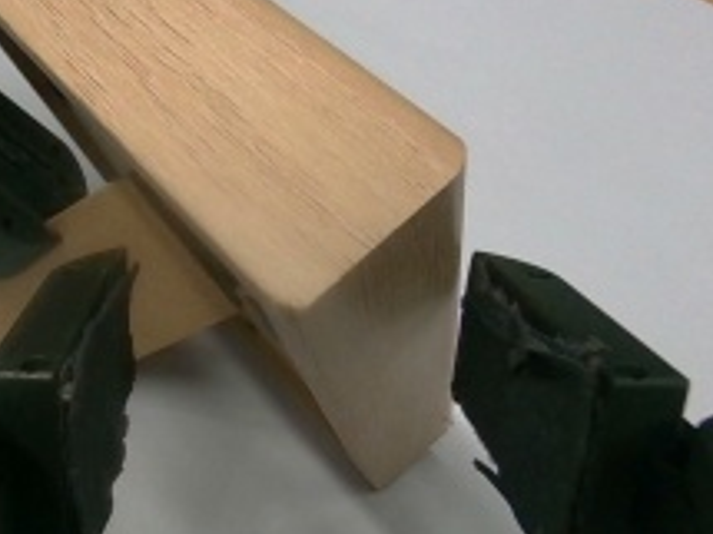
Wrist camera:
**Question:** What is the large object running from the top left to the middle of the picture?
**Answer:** It is a light brown wooden piece with a flat top and slightly rounded edges.

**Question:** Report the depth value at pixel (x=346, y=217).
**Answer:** roughly 6.5 centimeters

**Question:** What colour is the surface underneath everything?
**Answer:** It is a pale grey or off-white.

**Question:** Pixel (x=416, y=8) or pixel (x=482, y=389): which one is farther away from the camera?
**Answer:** pixel (x=416, y=8)

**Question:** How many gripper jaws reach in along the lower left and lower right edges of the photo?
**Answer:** There are two, one on each side.

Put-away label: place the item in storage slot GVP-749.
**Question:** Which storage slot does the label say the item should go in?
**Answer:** The label says it should go in slot GVP-749.

